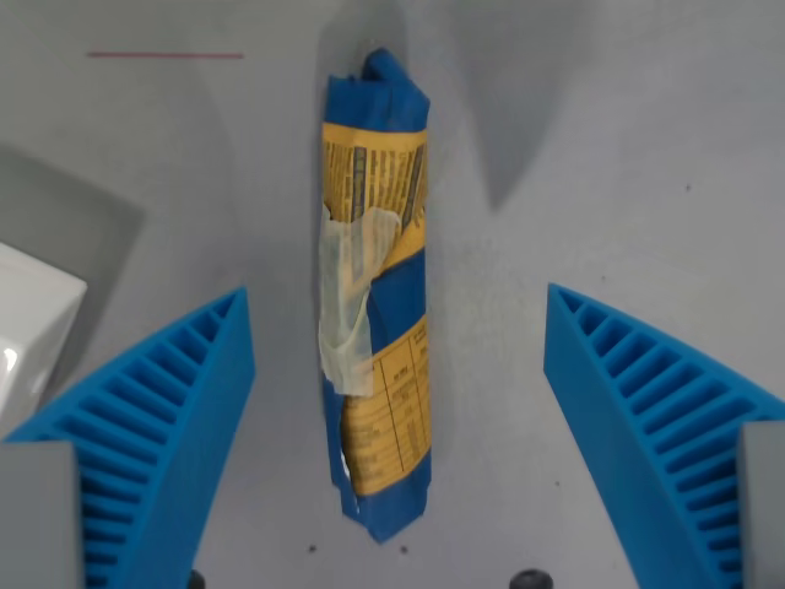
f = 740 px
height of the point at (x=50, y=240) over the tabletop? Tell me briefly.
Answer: Measured up from the tabletop, the point at (x=50, y=240) is at 0 mm.
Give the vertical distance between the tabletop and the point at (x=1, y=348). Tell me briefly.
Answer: Relative to the tabletop, the height of the point at (x=1, y=348) is 47 mm.
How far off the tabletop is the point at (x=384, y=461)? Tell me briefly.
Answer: Relative to the tabletop, the height of the point at (x=384, y=461) is 34 mm.
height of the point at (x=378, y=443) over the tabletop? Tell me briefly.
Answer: Relative to the tabletop, the height of the point at (x=378, y=443) is 35 mm.
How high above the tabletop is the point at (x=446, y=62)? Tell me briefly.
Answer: The point at (x=446, y=62) is 0 mm above the tabletop.
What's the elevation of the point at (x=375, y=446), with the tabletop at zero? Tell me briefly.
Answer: Relative to the tabletop, the height of the point at (x=375, y=446) is 35 mm.
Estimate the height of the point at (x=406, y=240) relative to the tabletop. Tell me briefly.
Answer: The point at (x=406, y=240) is 18 mm above the tabletop.
